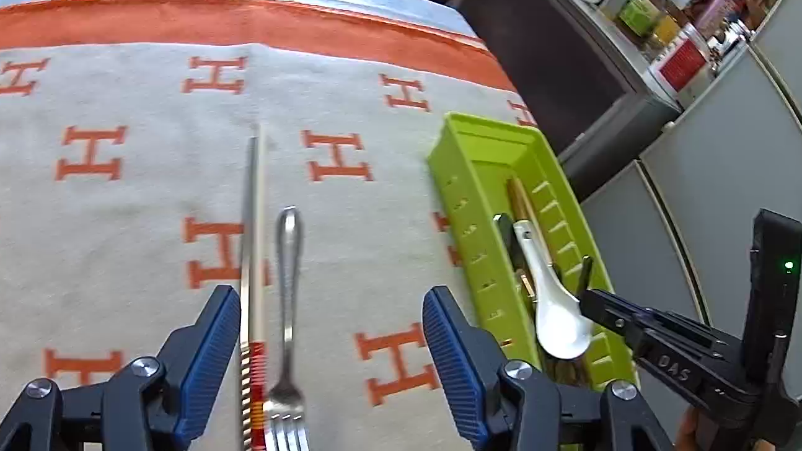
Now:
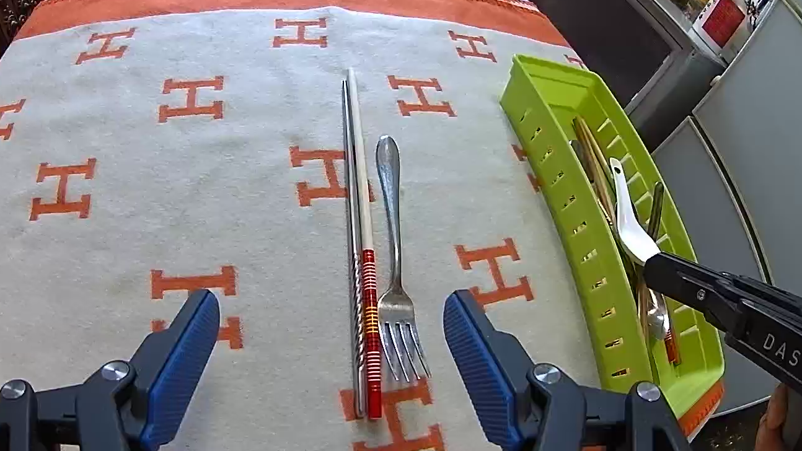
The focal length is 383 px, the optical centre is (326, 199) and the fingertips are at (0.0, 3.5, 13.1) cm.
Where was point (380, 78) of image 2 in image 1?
[295, 134]
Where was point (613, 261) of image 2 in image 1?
[527, 353]
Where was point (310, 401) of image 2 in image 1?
out of view
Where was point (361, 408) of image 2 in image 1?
out of view
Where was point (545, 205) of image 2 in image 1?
[463, 283]
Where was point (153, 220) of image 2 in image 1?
[46, 295]
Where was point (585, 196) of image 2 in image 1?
[504, 282]
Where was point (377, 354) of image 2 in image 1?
[264, 448]
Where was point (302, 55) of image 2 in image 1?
[212, 103]
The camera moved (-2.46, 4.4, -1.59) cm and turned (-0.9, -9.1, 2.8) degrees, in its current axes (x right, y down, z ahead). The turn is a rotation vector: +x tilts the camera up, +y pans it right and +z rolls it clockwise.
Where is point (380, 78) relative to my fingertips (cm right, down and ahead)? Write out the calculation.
Match in image 1: (295, 134)
Lens distortion: too large to triangulate
Estimated depth: about 29.1 cm
Right of the camera: about 4.3 cm
Down from the camera: about -9.6 cm
Offset = (right, down, depth) - fingertips = (4.3, -9.6, 29.1) - (0.0, 3.5, 13.1) = (4.3, -13.1, 16.0) cm
Is that point where the fingertips would close? no
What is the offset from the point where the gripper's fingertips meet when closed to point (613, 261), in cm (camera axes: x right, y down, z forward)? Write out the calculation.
Match in image 1: (527, 353)
Lens distortion: too large to triangulate
Estimated depth: about 18.1 cm
Right of the camera: about 17.3 cm
Down from the camera: about 3.8 cm
Offset = (right, down, depth) - fingertips = (17.3, 3.8, 18.1) - (0.0, 3.5, 13.1) = (17.3, 0.3, 5.0) cm
Is that point where the fingertips would close? no
